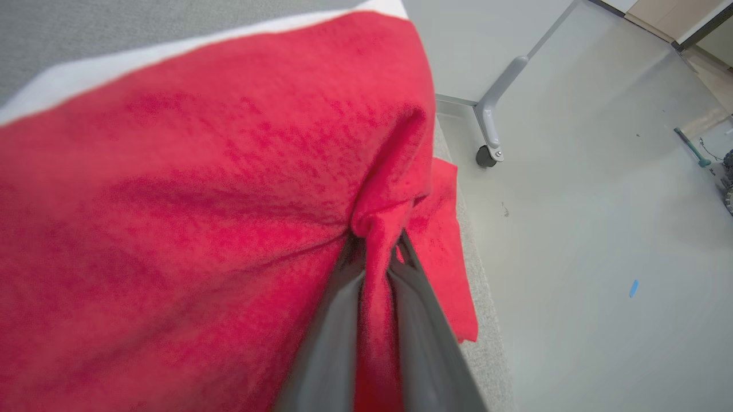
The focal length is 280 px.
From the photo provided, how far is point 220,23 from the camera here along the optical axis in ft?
0.753

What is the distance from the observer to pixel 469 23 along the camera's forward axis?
2.049 ft

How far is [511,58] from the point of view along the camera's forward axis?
0.755 metres

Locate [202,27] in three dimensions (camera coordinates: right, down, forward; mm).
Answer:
(-130, -143, 219)

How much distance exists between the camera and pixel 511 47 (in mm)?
720

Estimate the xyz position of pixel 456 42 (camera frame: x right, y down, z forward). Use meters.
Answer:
(0.216, -0.391, 0.669)

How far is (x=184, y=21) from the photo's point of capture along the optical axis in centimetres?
21.6

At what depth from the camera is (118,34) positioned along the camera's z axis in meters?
0.187

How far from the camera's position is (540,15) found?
0.650m

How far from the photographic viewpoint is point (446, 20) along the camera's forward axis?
610 mm

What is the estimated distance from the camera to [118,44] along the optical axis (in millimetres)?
183
